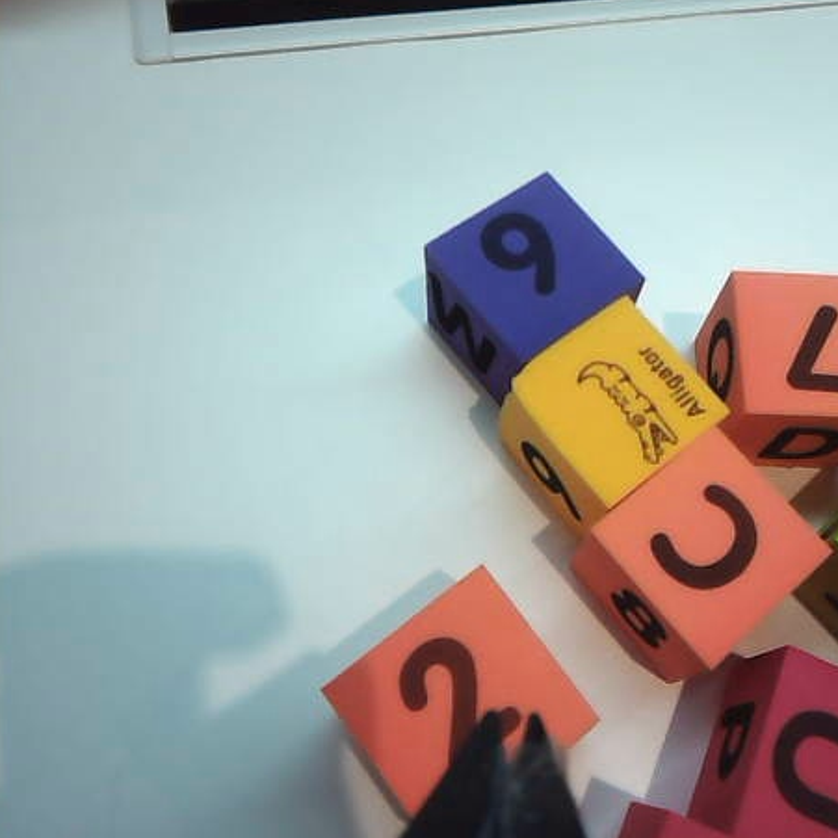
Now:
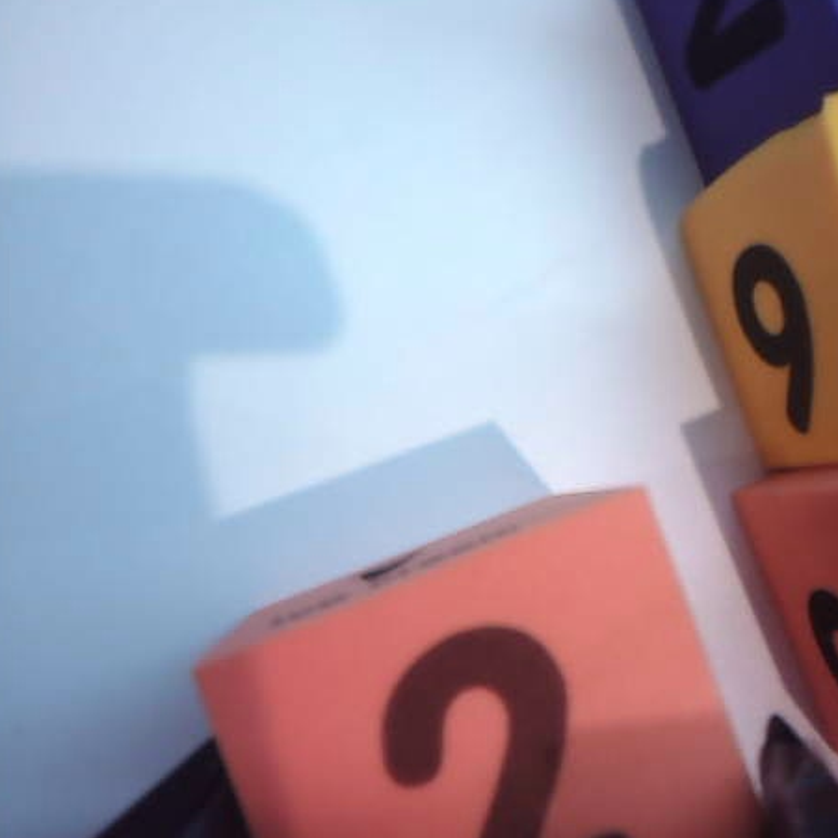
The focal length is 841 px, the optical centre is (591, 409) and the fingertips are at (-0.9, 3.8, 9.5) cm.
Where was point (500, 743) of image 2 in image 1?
[450, 685]
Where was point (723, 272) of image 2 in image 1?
[522, 456]
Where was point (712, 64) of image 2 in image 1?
[482, 364]
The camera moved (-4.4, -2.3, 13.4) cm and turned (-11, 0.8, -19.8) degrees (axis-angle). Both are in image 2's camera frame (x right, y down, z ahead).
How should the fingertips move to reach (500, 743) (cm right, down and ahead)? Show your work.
Match in image 1: (450, 685)
Lens distortion: small
With the camera's turn undone = (450, 685) rotated by (11, -0.8, 19.8) degrees = (388, 456)
Parallax in y = 456 − 743 = -287 px
Pixels from centre = 456 − 409 = 47 px
Depth = (focal length × move down − pixels from centre × move ahead) ÷ parallax = (841 × (-2.3) − 47 × 13.4) ÷ (-287) = (-1934.3 − 629.8) ÷ (-287) = -2564.1 ÷ (-287) = 8.9 cm
Right of the camera = (x − centre x) × depth ÷ focal length = (500 − 591) × 8.9 ÷ 841 = -1.0 cm
Down from the camera = (y − centre y) × depth ÷ focal length = (743 − 409) × 8.9 ÷ 841 = 3.5 cm
From the fingertips = (right, down, depth) − fingertips = (-1.0, 3.5, 8.9) − (-0.9, 3.8, 9.5) = (-0.1, -0.3, -0.6) cm
Is that point where the fingertips would close? yes
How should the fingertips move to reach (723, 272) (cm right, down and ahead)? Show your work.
Match in image 1: (522, 456)
Lens distortion: small
With the camera's turn undone = (522, 456) rotated by (11, -0.8, 19.8) degrees = (526, 268)
Parallax in x = 526 − 723 = -197 px
Pixels from centre = 526 − 591 = -65 px
Depth = (focal length × move right − pixels from centre × move ahead) ÷ parallax = (841 × (-4.4) − (-65) × 13.4) ÷ (-197) = (-3700.4 − (-871)) ÷ (-197) = -2829.4 ÷ (-197) = 14.4 cm
Right of the camera = (x − centre x) × depth ÷ focal length = (723 − 591) × 14.4 ÷ 841 = 2.3 cm
Down from the camera = (y − centre y) × depth ÷ focal length = (272 − 409) × 14.4 ÷ 841 = -2.3 cm
From the fingertips = (right, down, depth) − fingertips = (2.3, -2.3, 14.4) − (-0.9, 3.8, 9.5) = (3.2, -6.1, 4.9) cm
Is that point where the fingertips would close? no
